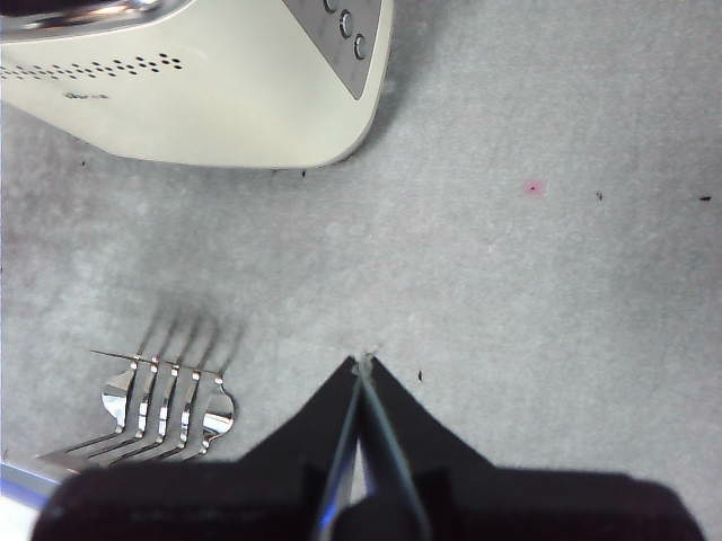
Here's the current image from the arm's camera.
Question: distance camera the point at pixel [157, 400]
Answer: Approx. 36.6 cm.

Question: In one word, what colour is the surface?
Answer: Grey

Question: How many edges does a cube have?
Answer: Twelve edges

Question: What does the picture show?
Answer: A black gripper is over a grey surface with a cream toaster at the top left and a shiny metal object with curved prongs at the lower left.

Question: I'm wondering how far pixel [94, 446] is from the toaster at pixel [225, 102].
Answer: Approx. 26.7 cm.

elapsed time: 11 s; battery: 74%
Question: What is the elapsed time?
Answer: The elapsed time is 11 s.

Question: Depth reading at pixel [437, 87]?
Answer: Approx. 34.2 cm.

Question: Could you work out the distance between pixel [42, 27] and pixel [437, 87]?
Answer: Approx. 22.5 cm.

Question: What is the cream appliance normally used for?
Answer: It is normally used for toasting bread.

